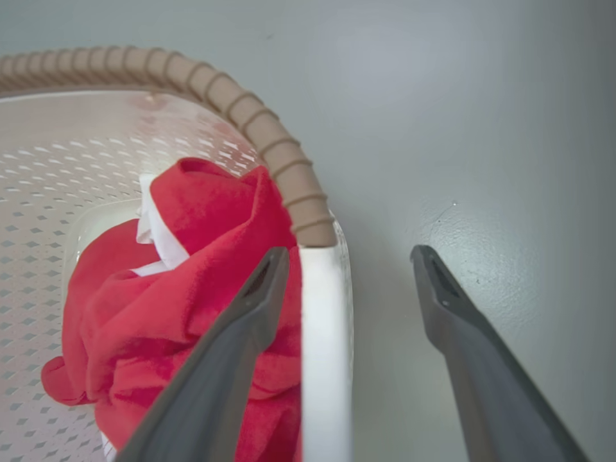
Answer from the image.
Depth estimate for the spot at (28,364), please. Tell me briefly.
Seen from the camera, the spot at (28,364) lies at a depth of 0.248 m.
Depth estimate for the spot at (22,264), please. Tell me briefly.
Seen from the camera, the spot at (22,264) lies at a depth of 0.248 m.
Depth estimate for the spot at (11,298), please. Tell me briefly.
Seen from the camera, the spot at (11,298) lies at a depth of 0.248 m.
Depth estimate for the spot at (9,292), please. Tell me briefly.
Seen from the camera, the spot at (9,292) lies at a depth of 0.247 m.
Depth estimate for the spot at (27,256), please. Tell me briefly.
Seen from the camera, the spot at (27,256) lies at a depth of 0.249 m.
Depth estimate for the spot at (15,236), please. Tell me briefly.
Seen from the camera, the spot at (15,236) lies at a depth of 0.241 m.
